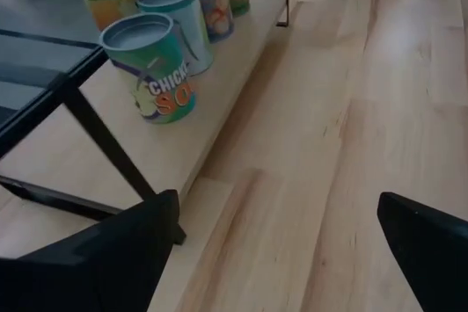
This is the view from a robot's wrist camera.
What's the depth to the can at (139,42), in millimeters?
250 mm

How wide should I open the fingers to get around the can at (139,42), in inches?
2.2 in

